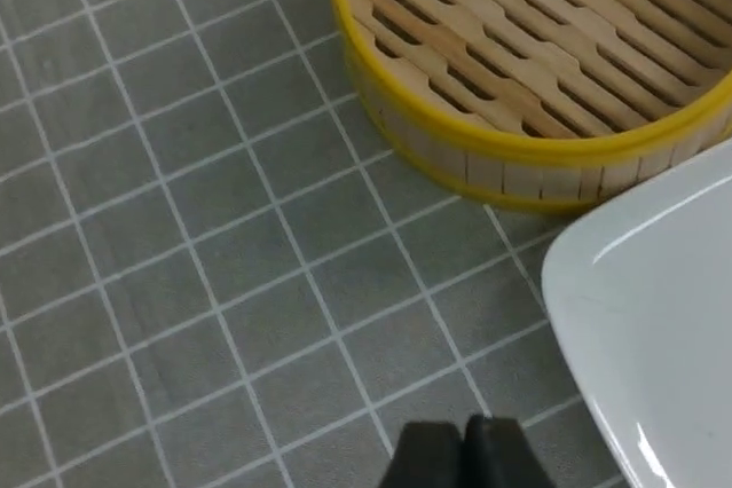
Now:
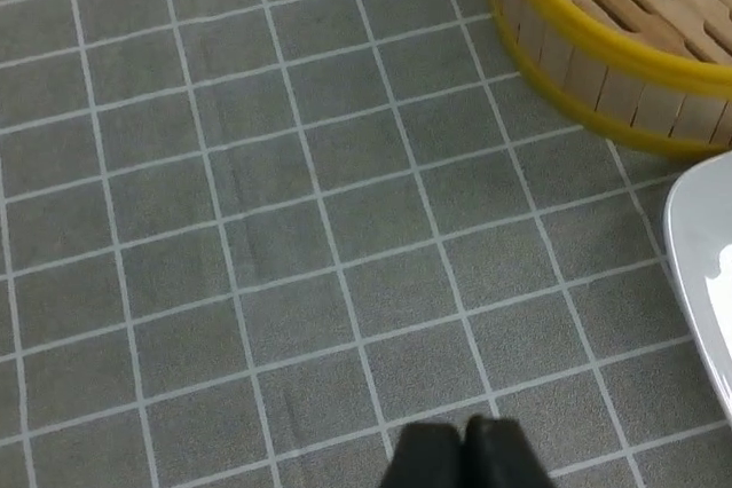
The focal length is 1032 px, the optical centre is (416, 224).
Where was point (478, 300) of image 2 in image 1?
[383, 391]
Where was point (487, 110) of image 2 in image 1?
[366, 194]
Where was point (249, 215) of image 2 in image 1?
[152, 342]
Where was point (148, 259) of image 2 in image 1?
[62, 403]
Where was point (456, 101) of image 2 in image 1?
[335, 189]
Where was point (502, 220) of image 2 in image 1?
[395, 305]
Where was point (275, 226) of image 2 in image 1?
[180, 348]
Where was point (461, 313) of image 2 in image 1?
[368, 406]
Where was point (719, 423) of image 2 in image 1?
[616, 478]
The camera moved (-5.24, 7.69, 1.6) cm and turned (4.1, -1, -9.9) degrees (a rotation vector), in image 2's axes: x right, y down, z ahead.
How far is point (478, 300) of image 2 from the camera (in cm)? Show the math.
Same point in image 1: (383, 391)
Lens distortion: small
Without the rotation = (383, 391) rotated by (-4.1, 1, 9.9) degrees = (366, 461)
Disparity in y = 461 − 300 = 161 px
Pixels from centre = 461 − 224 = 237 px
Depth = (focal length × move down − pixels from centre × move ahead) ÷ disparity = (1032 × 7.69 − 237 × 1.6) ÷ 161 = (7936.08 − 379.2) ÷ 161 = 7556.88 ÷ 161 = 46.9 cm
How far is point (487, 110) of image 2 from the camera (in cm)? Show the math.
Same point in image 1: (366, 194)
Lens distortion: small
Without the rotation = (366, 194) rotated by (-4.1, 1, 9.9) degrees = (383, 261)
Disparity in y = 261 − 110 = 151 px
Pixels from centre = 261 − 224 = 37 px
Depth = (focal length × move down − pixels from centre × move ahead) ÷ disparity = (1032 × 7.69 − 37 × 1.6) ÷ 151 = (7936.08 − 59.2) ÷ 151 = 7876.88 ÷ 151 = 52.2 cm
